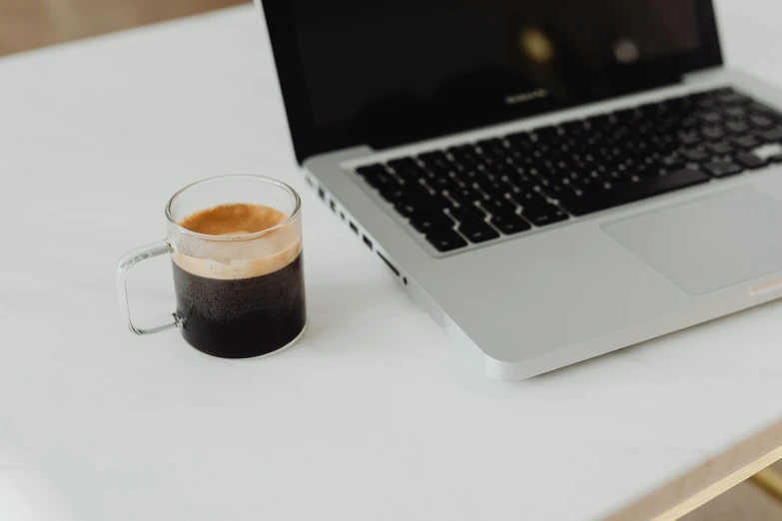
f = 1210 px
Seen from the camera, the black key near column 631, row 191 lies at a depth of 72.4cm.
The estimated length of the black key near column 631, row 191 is 8.7cm.
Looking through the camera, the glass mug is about 59.1cm away.
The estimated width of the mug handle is 3.2cm.
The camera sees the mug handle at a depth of 60.4cm.
